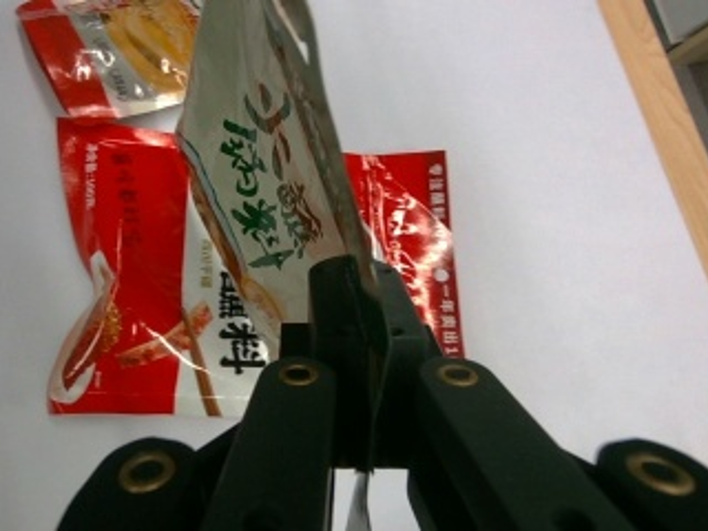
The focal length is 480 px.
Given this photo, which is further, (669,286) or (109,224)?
(669,286)

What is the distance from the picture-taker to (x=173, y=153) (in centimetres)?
25.7

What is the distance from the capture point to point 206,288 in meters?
0.246

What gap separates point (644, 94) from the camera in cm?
44.5

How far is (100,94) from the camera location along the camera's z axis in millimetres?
238

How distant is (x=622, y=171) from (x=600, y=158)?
2.2 cm

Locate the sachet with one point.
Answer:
(268, 186)

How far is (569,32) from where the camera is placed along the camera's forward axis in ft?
1.317

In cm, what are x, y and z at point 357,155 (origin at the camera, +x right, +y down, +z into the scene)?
(0.1, -6.9, 30.4)

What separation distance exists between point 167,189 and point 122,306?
2.59 inches

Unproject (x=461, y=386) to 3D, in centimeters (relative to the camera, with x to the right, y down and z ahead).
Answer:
(1.5, 1.7, 6.9)

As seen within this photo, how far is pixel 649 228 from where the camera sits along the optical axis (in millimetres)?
386

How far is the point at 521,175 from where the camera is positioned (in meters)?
0.353

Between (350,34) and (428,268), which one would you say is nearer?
(428,268)

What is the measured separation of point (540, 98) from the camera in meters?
0.375

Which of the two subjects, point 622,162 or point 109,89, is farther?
point 622,162

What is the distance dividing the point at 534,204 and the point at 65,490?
0.332 meters

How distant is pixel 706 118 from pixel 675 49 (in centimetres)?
22.3
